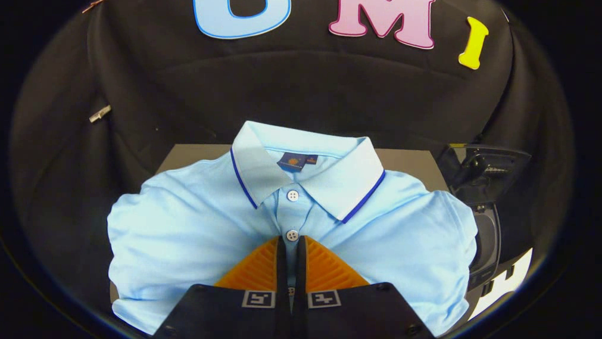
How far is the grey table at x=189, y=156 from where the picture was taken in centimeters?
~25.4 centimetres
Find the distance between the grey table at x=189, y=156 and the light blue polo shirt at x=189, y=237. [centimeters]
~16.2 centimetres
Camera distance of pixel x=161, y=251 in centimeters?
~12.0 centimetres
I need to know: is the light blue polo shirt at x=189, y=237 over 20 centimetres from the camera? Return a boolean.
False
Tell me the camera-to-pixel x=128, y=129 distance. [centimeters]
~59.6 centimetres
